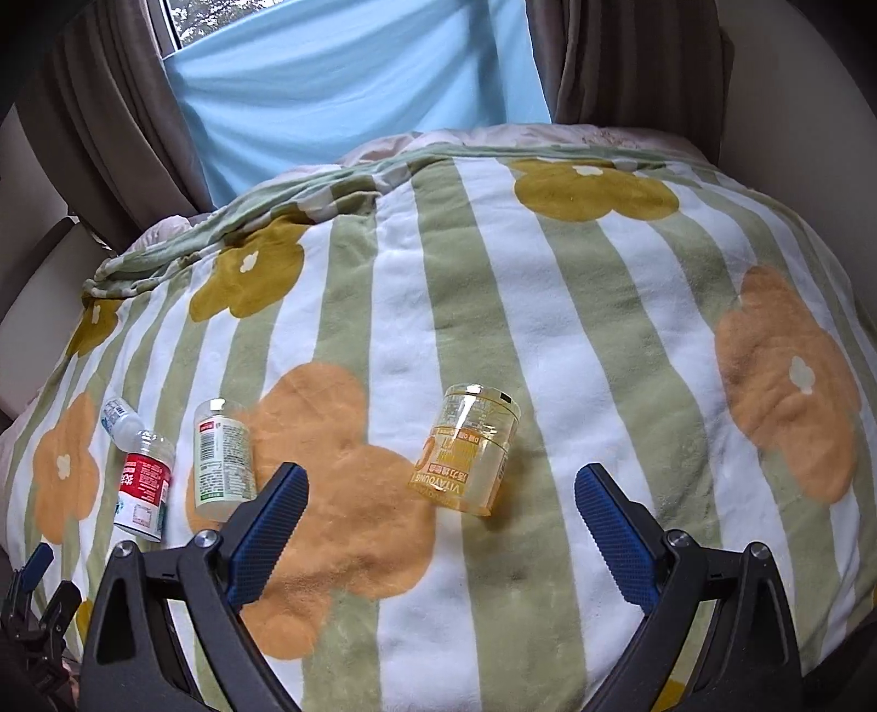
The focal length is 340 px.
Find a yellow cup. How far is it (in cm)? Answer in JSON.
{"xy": [466, 448], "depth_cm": 21.1}
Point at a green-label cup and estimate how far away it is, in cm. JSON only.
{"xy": [221, 459], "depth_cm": 24.5}
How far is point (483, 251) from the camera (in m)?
0.368
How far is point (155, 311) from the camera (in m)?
0.488
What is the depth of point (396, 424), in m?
0.290
